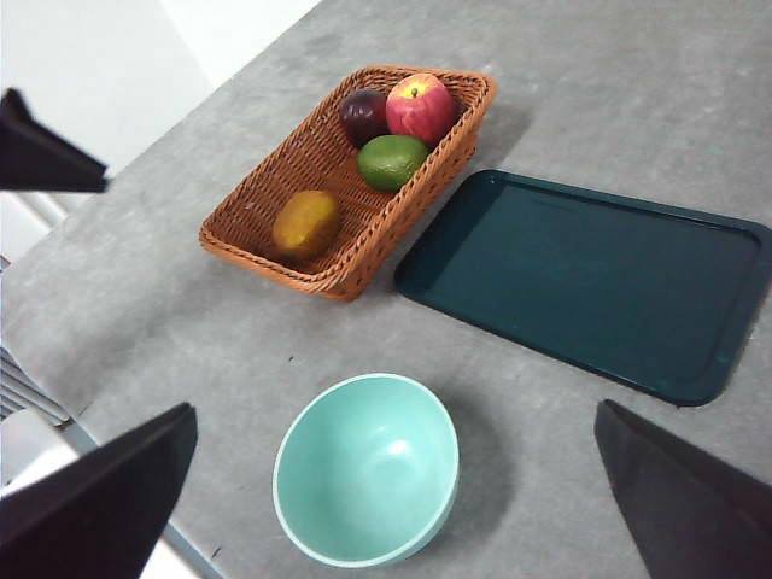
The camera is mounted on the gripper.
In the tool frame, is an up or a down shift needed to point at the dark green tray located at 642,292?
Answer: Down
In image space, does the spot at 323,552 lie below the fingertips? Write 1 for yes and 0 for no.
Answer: 1
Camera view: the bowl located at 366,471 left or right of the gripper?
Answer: Left
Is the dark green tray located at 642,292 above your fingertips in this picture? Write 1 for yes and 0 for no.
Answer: 1
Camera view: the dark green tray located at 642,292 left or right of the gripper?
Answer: Right
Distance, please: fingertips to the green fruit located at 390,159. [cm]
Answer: About 42 cm
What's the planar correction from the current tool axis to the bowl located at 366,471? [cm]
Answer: Left by 2 cm, then down by 19 cm
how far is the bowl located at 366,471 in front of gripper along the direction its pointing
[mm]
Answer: About 205 mm
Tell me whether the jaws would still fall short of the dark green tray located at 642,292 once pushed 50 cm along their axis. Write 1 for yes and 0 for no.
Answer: 0
